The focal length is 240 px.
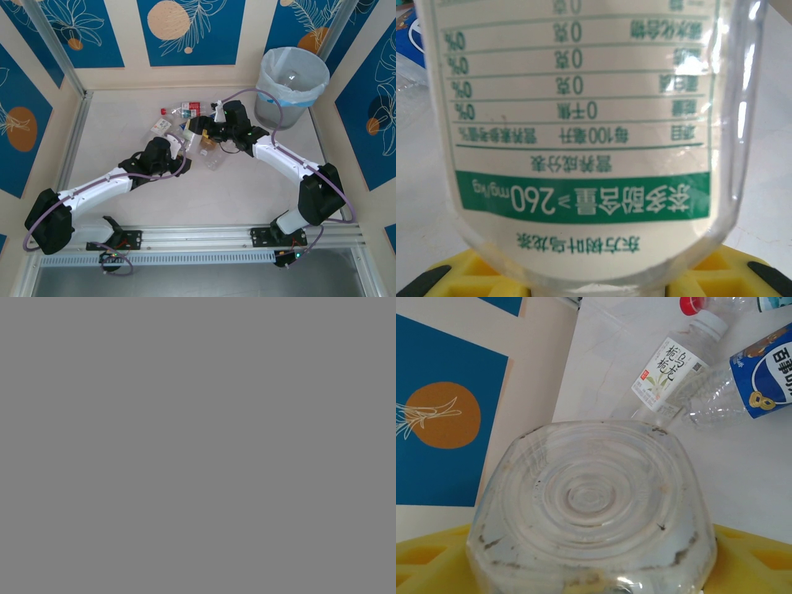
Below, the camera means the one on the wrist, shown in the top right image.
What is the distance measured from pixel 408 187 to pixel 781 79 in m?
0.528

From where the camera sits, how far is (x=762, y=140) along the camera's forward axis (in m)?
0.332

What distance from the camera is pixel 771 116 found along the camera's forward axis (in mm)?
357

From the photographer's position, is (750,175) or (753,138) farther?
(753,138)

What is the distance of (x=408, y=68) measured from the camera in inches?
7.84

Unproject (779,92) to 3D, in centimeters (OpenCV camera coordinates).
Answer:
(29.5, -9.0, 38.4)

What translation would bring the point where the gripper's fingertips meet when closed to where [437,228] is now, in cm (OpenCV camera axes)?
(-13.0, 3.1, 10.4)

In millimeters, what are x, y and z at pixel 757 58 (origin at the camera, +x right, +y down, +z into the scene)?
(263, -145, 388)

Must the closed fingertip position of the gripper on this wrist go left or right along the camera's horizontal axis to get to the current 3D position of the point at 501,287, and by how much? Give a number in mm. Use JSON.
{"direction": "left", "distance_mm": 23}

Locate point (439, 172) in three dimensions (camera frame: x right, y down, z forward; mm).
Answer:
(-137, 22, 213)

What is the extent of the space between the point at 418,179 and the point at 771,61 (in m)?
0.527

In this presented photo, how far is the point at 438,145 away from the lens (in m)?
0.222

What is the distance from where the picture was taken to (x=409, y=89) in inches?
9.12

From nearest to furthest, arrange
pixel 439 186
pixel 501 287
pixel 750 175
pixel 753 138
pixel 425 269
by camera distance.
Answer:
pixel 501 287
pixel 425 269
pixel 439 186
pixel 750 175
pixel 753 138

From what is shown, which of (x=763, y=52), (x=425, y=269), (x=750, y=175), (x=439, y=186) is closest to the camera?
(x=425, y=269)

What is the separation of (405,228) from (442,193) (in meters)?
0.036

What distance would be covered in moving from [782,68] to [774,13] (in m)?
0.150

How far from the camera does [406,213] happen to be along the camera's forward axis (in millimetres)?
196

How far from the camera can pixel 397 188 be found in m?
0.201

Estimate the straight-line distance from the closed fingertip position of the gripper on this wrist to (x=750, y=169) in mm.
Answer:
291

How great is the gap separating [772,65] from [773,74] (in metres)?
0.022

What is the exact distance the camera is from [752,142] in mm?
326

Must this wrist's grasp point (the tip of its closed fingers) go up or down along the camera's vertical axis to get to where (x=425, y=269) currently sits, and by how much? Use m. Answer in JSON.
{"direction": "down", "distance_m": 0.058}

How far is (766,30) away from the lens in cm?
44.3

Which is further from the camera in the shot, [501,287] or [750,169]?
[750,169]

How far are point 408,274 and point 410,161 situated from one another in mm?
91
